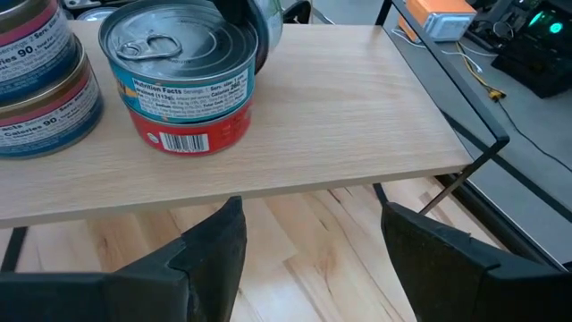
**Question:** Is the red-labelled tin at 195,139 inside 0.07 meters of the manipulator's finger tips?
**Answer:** No.

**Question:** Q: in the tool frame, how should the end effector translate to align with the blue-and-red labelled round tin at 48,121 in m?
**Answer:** Move 0.144 meters left and 0.021 meters up to align with the blue-and-red labelled round tin at 48,121.

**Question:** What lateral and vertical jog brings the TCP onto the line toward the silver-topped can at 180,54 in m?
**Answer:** 0.070 meters left and 0.056 meters up, then it's aligned.

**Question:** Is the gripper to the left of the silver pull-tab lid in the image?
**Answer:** No.

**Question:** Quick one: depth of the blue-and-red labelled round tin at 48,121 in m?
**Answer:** I'd say 0.160 meters.

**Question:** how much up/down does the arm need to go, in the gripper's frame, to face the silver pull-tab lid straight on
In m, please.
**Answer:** Roughly 0.058 meters up.

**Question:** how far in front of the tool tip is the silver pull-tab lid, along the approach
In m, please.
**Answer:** 0.064 meters more.

